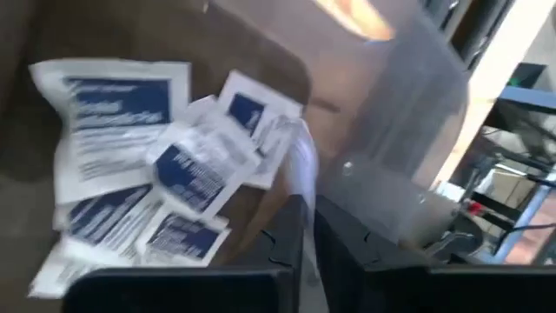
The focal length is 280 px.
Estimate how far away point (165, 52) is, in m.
0.112
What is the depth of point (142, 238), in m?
0.132
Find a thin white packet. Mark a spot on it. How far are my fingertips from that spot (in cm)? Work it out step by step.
Where the fingertips would meet: pixel (309, 204), depth: about 10.9 cm
Thin white packet: pixel (116, 98), depth: about 10.6 cm
Ahead = object depth - fingertip depth = 10.6 - 10.9 = -0.3 cm
Right of the fingertips: about -7.4 cm
Down from the fingertips: about -4.0 cm
Total distance = sqrt(ahead^2 + right^2 + down^2) = sqrt((-0.3)^2 + (-7.4)^2 + (-4.0)^2) = 8.4 cm
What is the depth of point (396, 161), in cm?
21.3
